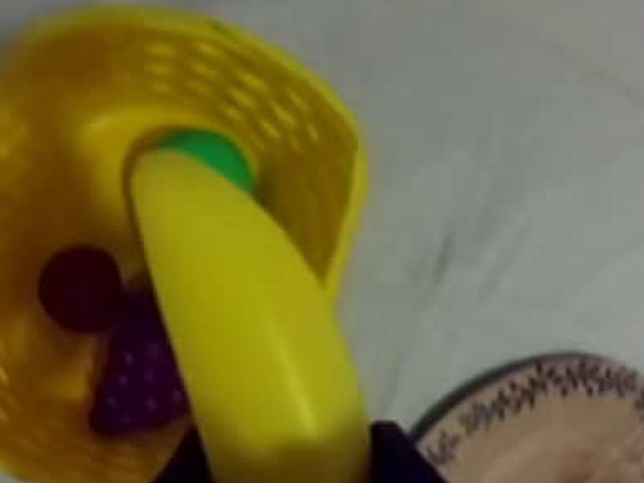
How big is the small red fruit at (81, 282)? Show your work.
Actual size ≈ 4.9 cm
Edges: (67, 328), (93, 248)
Size in the image = √((93 - 67)² + (328 - 248)²) = 84 px
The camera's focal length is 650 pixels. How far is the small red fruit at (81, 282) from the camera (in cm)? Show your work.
Depth = focal length · actual size / size in the image = 650 · 4.9 / 84 = 37.9 cm
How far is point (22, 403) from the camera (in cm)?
32.3
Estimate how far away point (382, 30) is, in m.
0.460
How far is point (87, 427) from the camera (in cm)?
33.5
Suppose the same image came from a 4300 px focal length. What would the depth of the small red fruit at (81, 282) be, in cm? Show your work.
Depth = focal length · actual size / size in the image = 4300 · 4.9 / 84 = 250.8 cm
